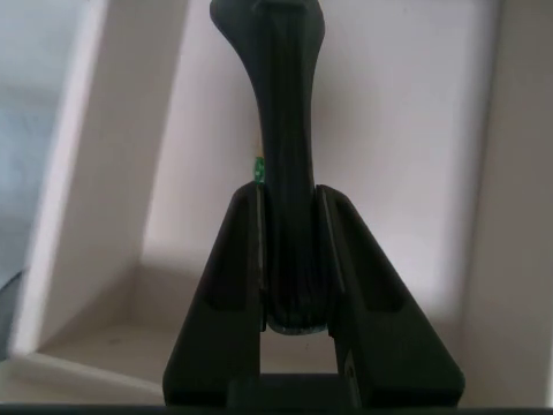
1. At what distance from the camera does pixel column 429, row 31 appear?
About 389 mm.
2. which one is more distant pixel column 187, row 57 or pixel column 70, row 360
Pixel column 187, row 57.
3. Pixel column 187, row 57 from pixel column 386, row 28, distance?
About 214 mm.
